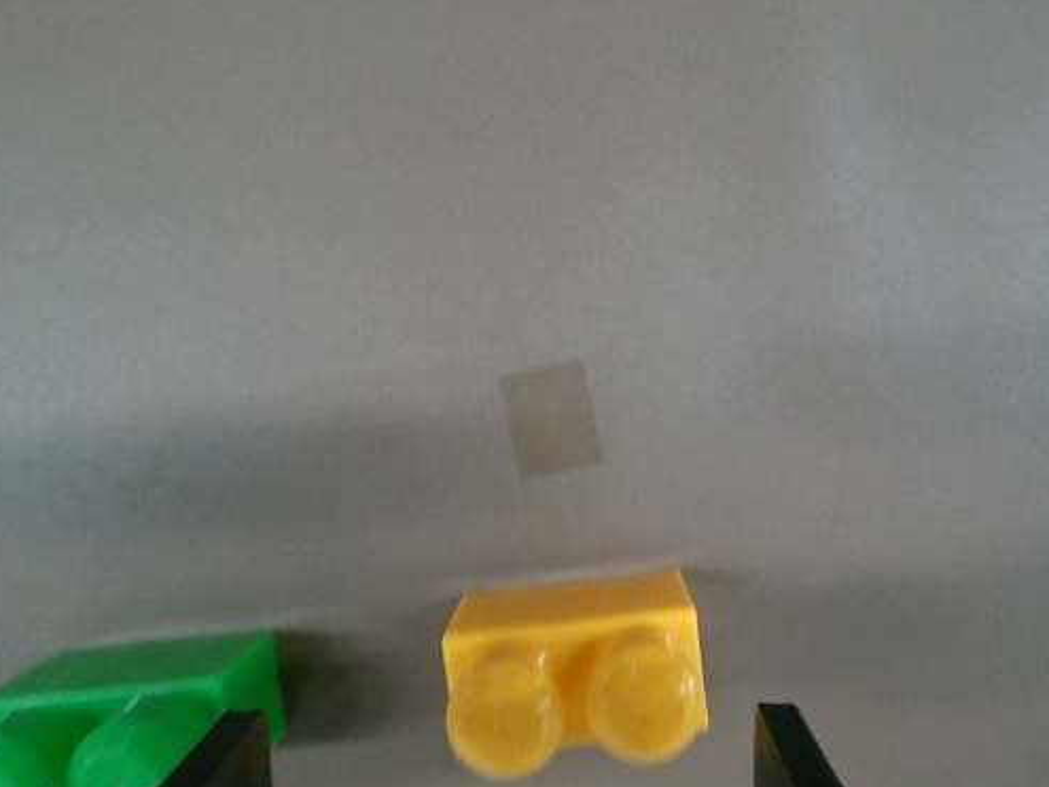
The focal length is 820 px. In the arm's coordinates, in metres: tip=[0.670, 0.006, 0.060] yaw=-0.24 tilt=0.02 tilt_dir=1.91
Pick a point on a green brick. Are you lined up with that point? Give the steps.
Green brick: pixel (107, 728)
Going straight down, the gripper lands at: (523, 685)
Error right in the picture ≈ -0.095 m
Error up in the picture ≈ -0.010 m
Picture right, in the arm's axes = (cos(yaw), sin(yaw)) = (cos(-0.24), sin(-0.24)) = (0.971, -0.238)
Picture up, in the arm's axes = (-sin(yaw), cos(yaw)) = (0.238, 0.971)
Move = error right × picture right + error up × picture up = -0.095 × (0.971, -0.238) + (-0.010) × (0.238, 0.971) = (-0.095, 0.013) m
New position = tip + move = (0.670, 0.006) + (-0.095, 0.013) = (0.575, 0.019) m
Length of the move = √((-0.095)² + 0.013²) = 0.096 m
Lined up (within 0.02 m)? 0.096 ≥ 0.02, so no
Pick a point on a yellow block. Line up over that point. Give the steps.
Yellow block: pixel (573, 675)
Going straight down, the gripper lands at: (523, 685)
Error right in the picture ≈ 0.011 m
Error up in the picture ≈ -0.003 m
Picture right, in the arm's axes = (cos(yaw), sin(yaw)) = (cos(-0.24), sin(-0.24)) = (0.971, -0.238)
Picture up, in the arm's axes = (-sin(yaw), cos(yaw)) = (0.238, 0.971)
Move = error right × picture right + error up × picture up = 0.011 × (0.971, -0.238) + (-0.003) × (0.238, 0.971) = (0.010, -0.006) m
New position = tip + move = (0.670, 0.006) + (0.010, -0.006) = (0.680, 0.000) m
Length of the move = √(0.010² + (-0.006)²) = 0.012 m
Lined up before moving (within 0.02 m)? 0.012 < 0.02, so yes
